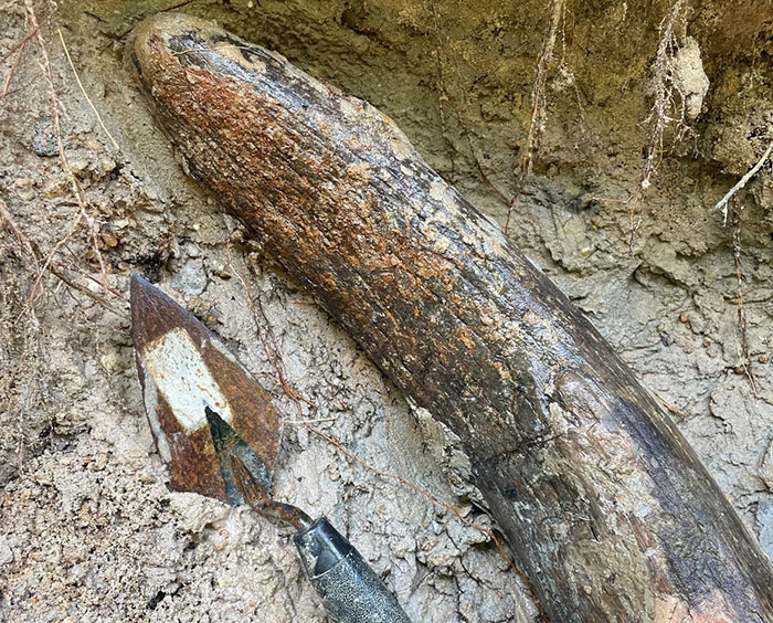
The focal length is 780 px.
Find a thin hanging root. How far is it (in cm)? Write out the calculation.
Position in the image: (83, 90)
Edges: (56, 29), (116, 148)
Size in pixels = √((116 - 56)² + (148 - 29)²) = 133 px
True size ≈ 8.0 cm
Distance = focal length × true size / size in pixels = 780 × 8.0 / 133 = 46.9 cm
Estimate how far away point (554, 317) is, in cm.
44.0
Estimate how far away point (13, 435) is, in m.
0.426
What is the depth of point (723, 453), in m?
0.515
